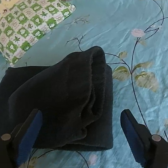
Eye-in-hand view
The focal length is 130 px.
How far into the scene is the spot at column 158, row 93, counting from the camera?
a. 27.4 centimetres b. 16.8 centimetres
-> b. 16.8 centimetres
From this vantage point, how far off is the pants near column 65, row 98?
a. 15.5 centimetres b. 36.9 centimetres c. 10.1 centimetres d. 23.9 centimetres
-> a. 15.5 centimetres
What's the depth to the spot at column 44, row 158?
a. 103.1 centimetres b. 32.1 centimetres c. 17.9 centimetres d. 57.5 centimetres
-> c. 17.9 centimetres
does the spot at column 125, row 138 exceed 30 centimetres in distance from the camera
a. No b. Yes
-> a. No
